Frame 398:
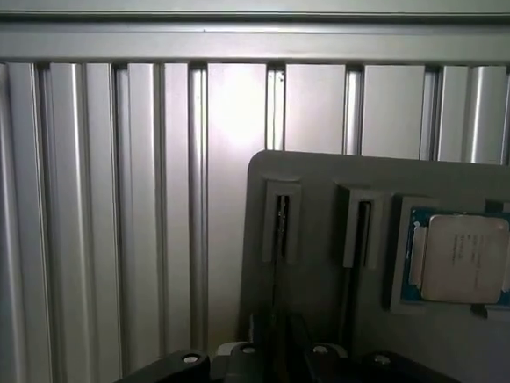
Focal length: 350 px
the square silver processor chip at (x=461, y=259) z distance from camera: 15.8 cm
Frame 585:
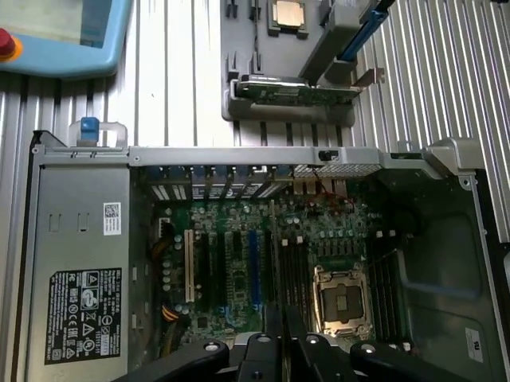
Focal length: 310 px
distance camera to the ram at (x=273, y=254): 40.7 cm
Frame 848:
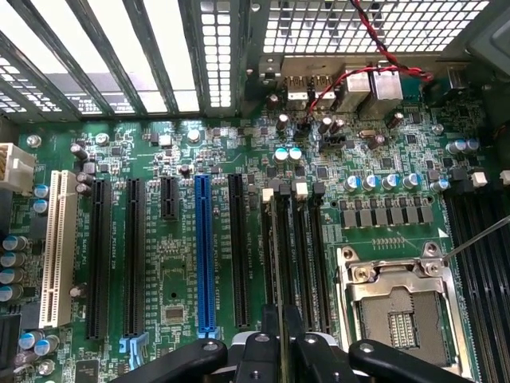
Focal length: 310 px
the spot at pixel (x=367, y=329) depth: 18.4 cm
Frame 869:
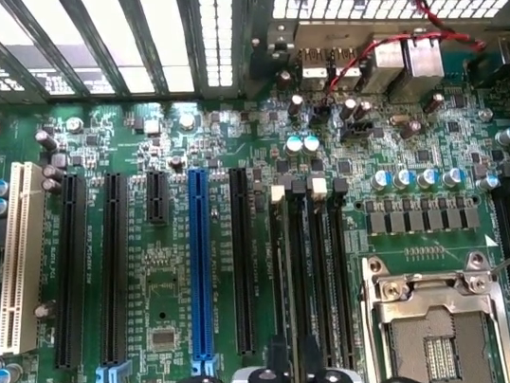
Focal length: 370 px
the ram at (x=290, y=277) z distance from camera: 17.6 cm
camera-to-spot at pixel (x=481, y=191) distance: 20.2 cm
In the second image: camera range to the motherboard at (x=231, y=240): 40.5 cm
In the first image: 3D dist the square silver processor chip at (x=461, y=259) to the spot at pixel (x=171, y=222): 14.0 cm
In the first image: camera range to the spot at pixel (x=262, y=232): 17.1 cm
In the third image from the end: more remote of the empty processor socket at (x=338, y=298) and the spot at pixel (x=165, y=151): the empty processor socket at (x=338, y=298)
